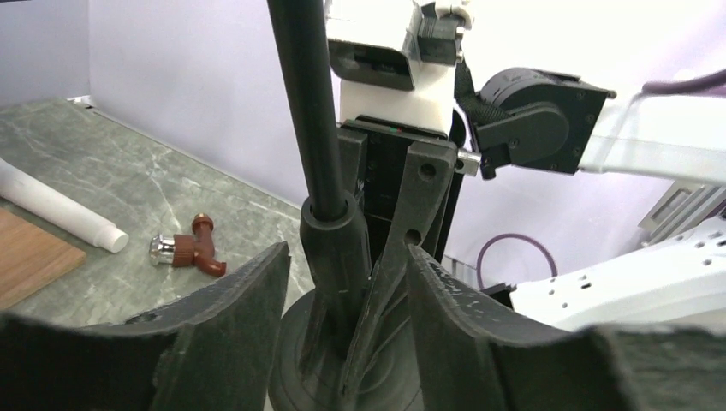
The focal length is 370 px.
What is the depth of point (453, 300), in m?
0.09
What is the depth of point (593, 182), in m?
0.57
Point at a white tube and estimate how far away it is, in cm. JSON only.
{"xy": [23, 190], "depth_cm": 41.0}
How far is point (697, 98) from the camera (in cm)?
23.4
